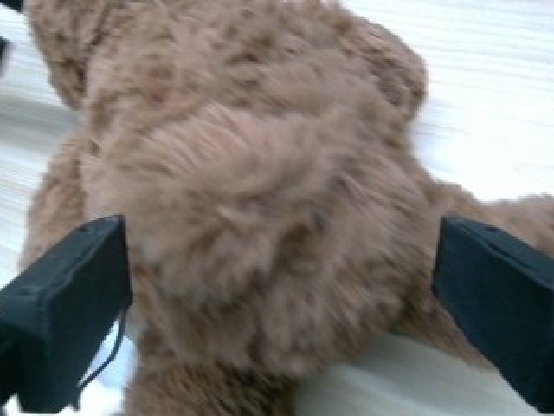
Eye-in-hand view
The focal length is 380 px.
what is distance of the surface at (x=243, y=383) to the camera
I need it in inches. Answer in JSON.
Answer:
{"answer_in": 5.9}
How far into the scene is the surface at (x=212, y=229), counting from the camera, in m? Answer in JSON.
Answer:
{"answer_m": 0.103}
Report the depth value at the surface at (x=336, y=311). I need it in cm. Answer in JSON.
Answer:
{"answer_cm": 12.7}
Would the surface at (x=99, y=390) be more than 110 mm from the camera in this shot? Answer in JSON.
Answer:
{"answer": true}
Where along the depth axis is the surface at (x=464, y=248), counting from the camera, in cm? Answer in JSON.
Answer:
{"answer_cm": 8.6}
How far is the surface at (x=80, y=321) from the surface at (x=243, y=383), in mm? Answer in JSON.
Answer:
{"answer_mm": 99}
